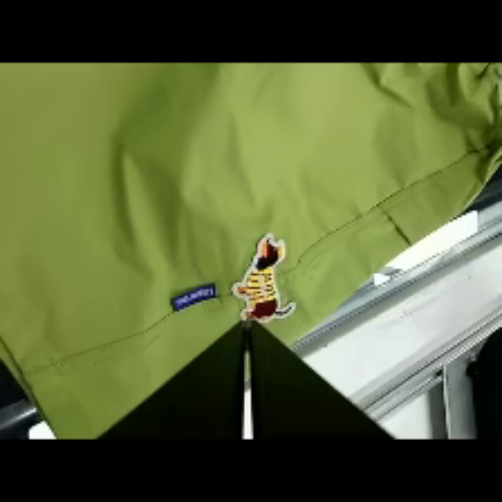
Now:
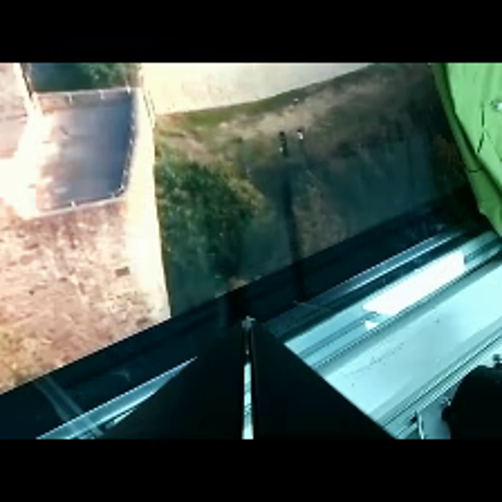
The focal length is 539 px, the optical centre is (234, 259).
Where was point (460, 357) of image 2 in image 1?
[488, 314]
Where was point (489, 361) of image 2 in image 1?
out of view
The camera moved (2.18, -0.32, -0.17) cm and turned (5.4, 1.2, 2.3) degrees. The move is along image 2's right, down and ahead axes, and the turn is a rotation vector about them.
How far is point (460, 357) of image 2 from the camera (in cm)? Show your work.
In image 1: (488, 314)
Lens distortion: small
Without the rotation = (488, 314) rotated by (-5.4, -1.2, -2.3) degrees = (481, 355)
Shift in x = 481 - 460 = 21 px
Pixels from centre = 481 - 234 = 247 px
Depth = (focal length × move right - pixels from centre × move ahead) / shift = (539 × 2.18 - 247 × (-0.17)) / 21 = (1175.02 - (-41.99)) / 21 = 1217.01 / 21 = 58.0 cm
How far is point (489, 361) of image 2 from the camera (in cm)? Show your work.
In image 1: out of view, so can't triangulate
Estimated depth ≈ 60.6 cm
